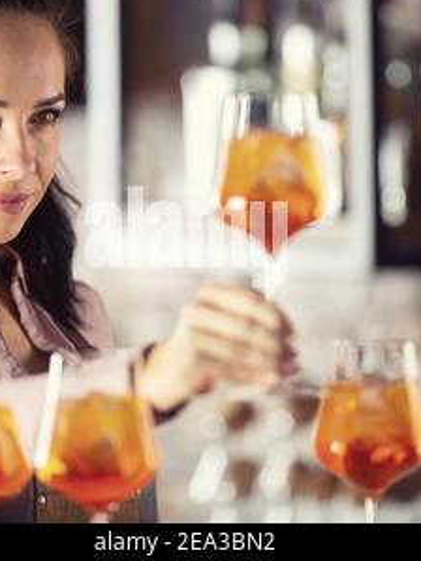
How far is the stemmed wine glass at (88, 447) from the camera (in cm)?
191.9
